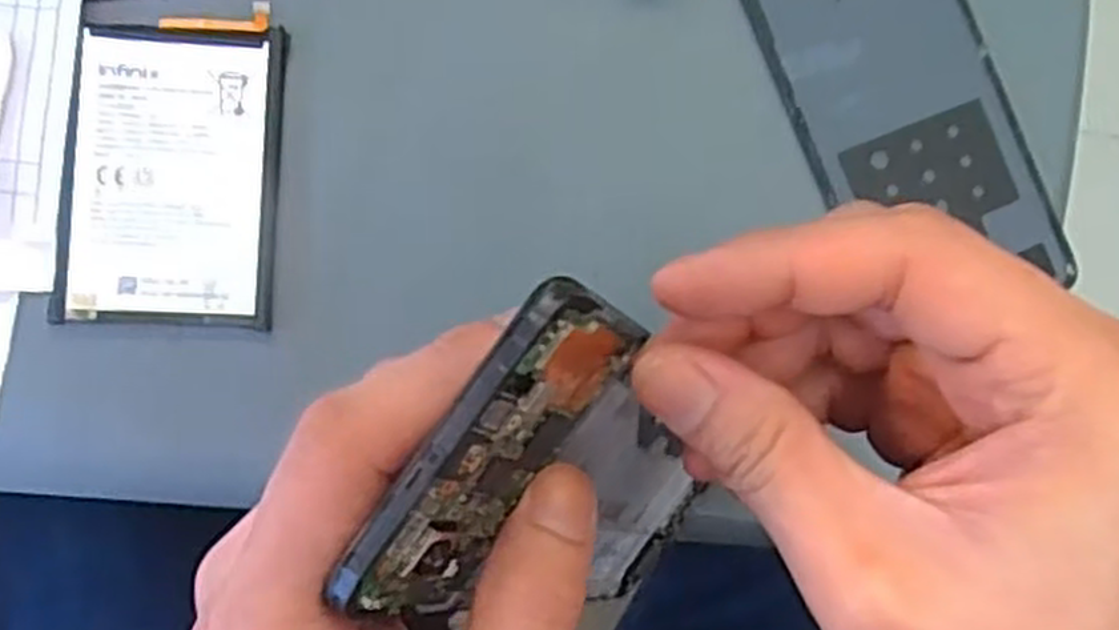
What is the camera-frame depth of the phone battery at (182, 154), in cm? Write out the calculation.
Opposite edges: (168, 17), (168, 323)
Physical size parallel to the image plane ≈ 9.4 cm
Size in the image = 323 - 17 = 306 px
Focal length ≈ 1000 px
Distance = focal length × physical size / size in the image = 1000 × 9.4 / 306 = 30.7 cm
